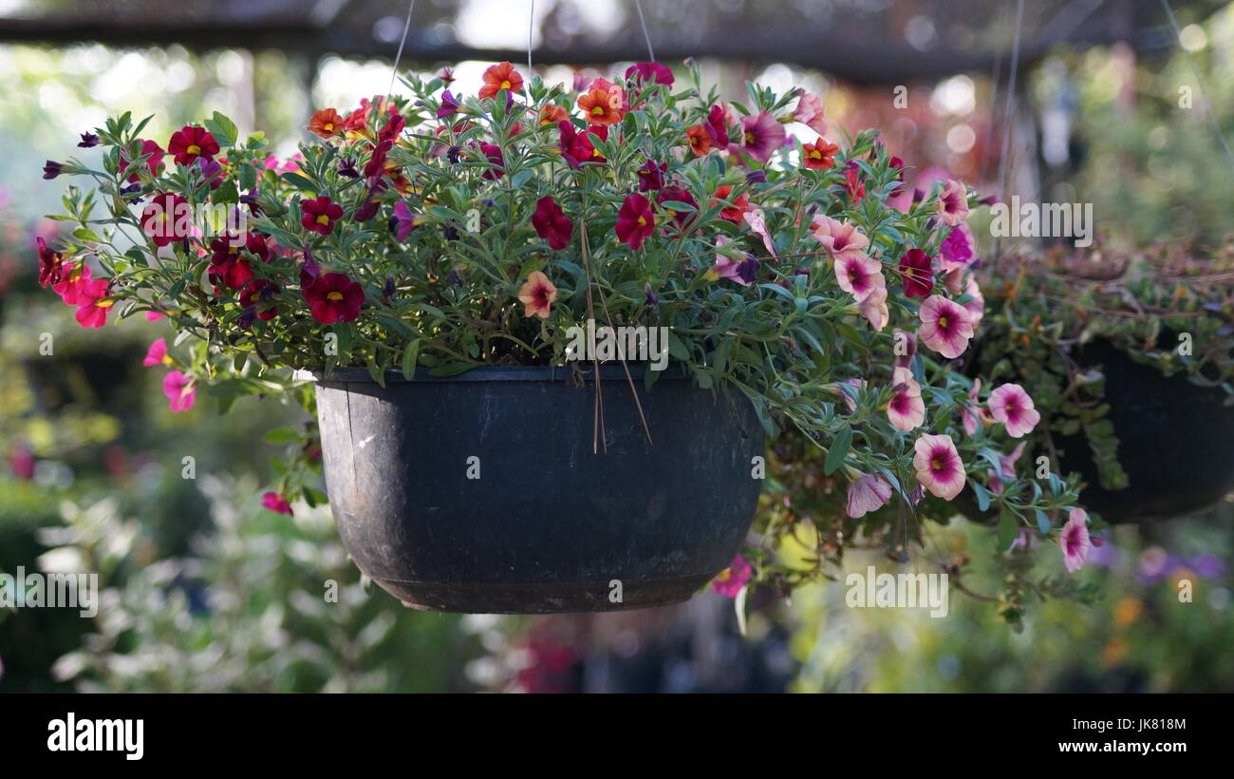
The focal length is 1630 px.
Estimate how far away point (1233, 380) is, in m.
1.172
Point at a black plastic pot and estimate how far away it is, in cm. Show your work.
Position in the image: (535, 487)
Endpoints: (328, 477), (754, 499)
Span in the image = √((754 - 328)² + (499 - 477)²) = 427 px
Actual span ≈ 24.1 cm
Depth = focal length × actual span / span in the image = 1630 × 24.1 / 427 = 92.0 cm
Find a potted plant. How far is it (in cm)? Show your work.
Position in the image: (522, 300)
Endpoints: (41, 263), (1070, 493)
Span in the image = √((1070 - 41)² + (493 - 263)²) = 1054 px
Actual span ≈ 60.0 cm
Depth = focal length × actual span / span in the image = 1630 × 60.0 / 1054 = 92.8 cm
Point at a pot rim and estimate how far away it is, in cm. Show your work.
Position in the image: (494, 374)
Endpoints: (312, 378), (686, 374)
Span in the image = √((686 - 312)² + (378 - 374)²) = 374 px
Actual span ≈ 20.8 cm
Depth = focal length × actual span / span in the image = 1630 × 20.8 / 374 = 90.7 cm
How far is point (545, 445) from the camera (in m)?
0.904
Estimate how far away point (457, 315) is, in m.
0.922
